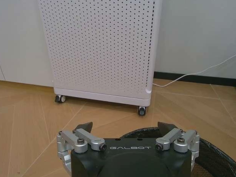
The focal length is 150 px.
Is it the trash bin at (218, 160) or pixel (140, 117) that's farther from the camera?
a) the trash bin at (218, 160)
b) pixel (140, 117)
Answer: b)
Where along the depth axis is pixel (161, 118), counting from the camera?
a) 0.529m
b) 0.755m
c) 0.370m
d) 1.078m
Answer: b)
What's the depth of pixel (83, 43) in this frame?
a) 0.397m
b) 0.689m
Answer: b)
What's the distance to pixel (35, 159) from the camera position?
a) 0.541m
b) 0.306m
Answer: a)
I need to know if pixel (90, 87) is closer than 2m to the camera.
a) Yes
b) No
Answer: a)
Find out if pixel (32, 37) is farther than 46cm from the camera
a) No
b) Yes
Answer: b)
